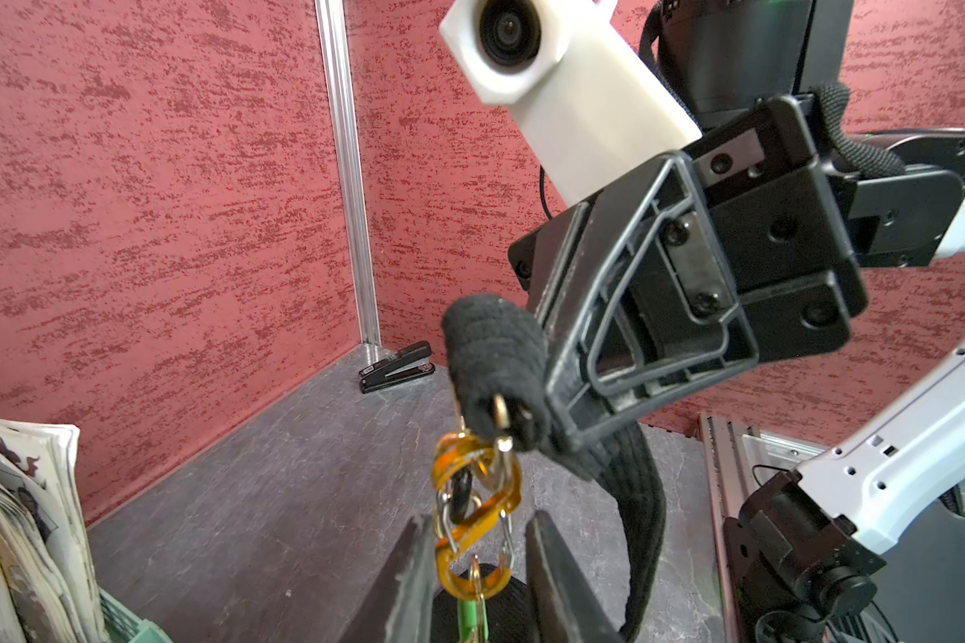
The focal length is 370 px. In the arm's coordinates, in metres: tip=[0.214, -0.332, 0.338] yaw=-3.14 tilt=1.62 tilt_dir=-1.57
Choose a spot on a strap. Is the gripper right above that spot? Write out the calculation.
Strap: at (492, 360)
Where the gripper would land: (478, 617)
Offset right in the image ~ 0.001 m
Offset up in the image ~ -0.014 m (as if seen from straight overhead; perspective puts the point's pixel above the landing spot)
Image right, in the arm's axes = (cos(yaw), sin(yaw)) = (cos(-3.14), sin(-3.14)) = (-1.000, -0.002)
Image up, in the arm's axes = (-sin(yaw), cos(yaw)) = (0.002, -1.000)
Move = offset right * image right + offset up * image up = 0.001 * (-1.000, -0.002) + (-0.014) * (0.002, -1.000) = (-0.001, 0.014) m
Goal = tip + move = (0.214, -0.332) + (-0.001, 0.014) = (0.213, -0.318) m
Distance to move = sqrt((-0.001)**2 + 0.014**2) = 0.014 m
Lined up (within 0.02 m)? 0.014 < 0.02, so yes
